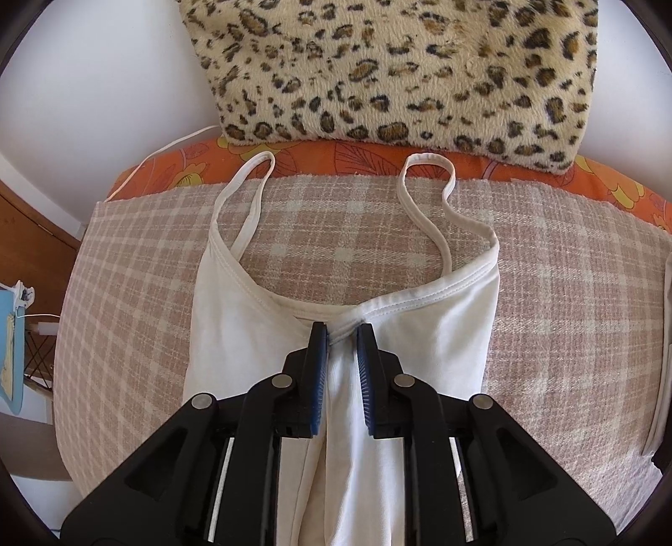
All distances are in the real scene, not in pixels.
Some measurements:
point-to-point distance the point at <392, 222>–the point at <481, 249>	6.4 centimeters.
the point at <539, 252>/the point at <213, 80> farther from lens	The point at <213, 80>.
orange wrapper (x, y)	Not in view.
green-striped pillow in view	No.
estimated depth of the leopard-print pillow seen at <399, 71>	14.5 centimeters.
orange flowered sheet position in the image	<336, 158>
